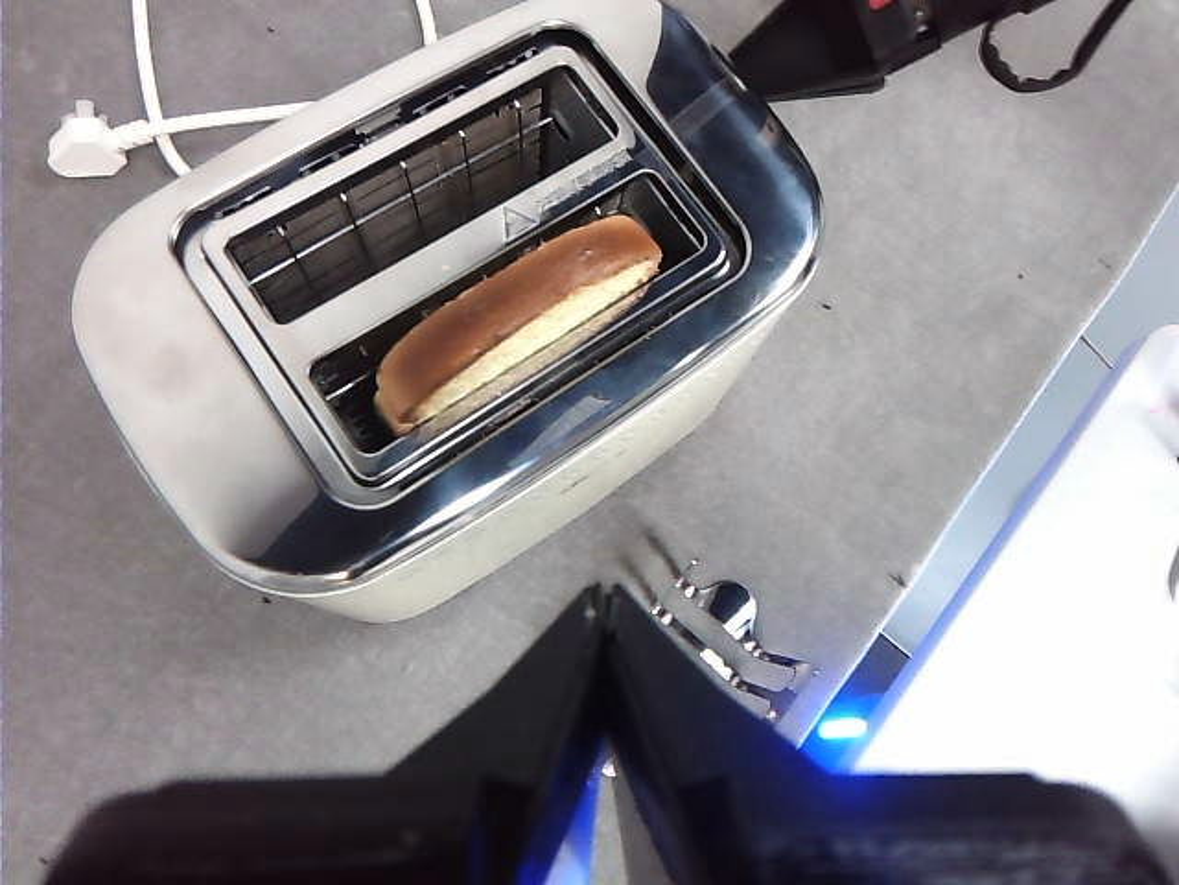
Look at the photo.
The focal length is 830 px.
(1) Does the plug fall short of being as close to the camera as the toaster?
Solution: Yes
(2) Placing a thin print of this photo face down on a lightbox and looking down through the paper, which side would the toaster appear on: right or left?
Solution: Right
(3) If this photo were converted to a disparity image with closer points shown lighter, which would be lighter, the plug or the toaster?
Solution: The toaster
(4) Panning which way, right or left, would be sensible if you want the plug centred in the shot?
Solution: Left
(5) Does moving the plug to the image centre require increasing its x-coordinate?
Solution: Yes
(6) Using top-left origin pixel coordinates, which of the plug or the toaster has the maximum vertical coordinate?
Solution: The toaster
